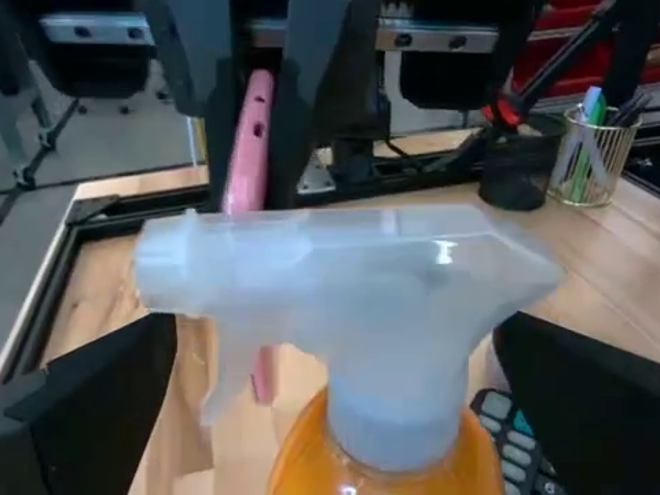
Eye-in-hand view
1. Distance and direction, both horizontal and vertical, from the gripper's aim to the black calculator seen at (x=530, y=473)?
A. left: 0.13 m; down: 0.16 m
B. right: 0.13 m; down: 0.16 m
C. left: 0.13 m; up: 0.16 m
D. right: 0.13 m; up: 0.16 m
B
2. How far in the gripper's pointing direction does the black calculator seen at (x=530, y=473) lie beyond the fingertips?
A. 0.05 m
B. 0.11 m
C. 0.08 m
B
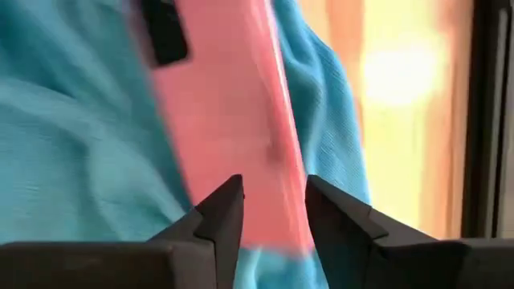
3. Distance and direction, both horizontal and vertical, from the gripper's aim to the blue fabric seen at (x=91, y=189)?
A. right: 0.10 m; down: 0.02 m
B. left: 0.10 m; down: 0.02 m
B
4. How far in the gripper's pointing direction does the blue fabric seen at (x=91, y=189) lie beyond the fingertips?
0.03 m
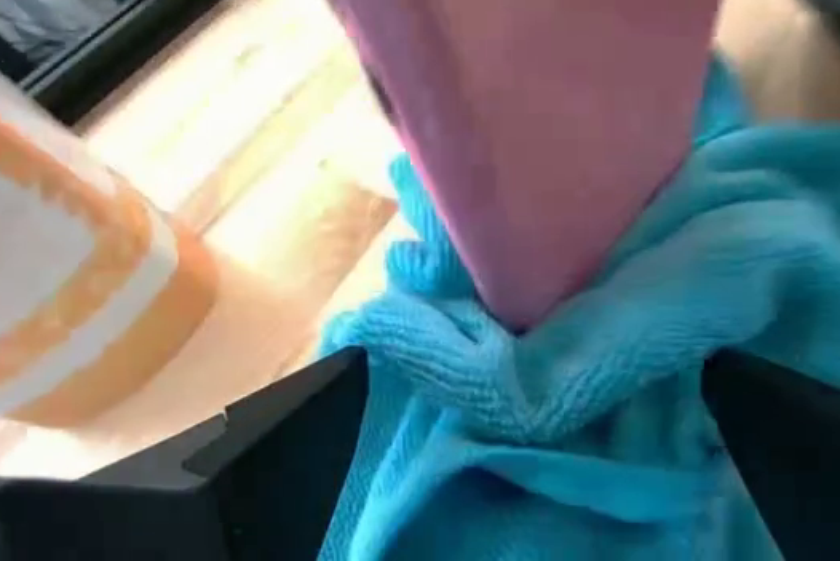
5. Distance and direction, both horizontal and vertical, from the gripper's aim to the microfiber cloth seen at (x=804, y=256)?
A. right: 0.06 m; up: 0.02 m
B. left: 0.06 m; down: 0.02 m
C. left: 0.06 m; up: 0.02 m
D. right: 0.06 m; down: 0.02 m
A
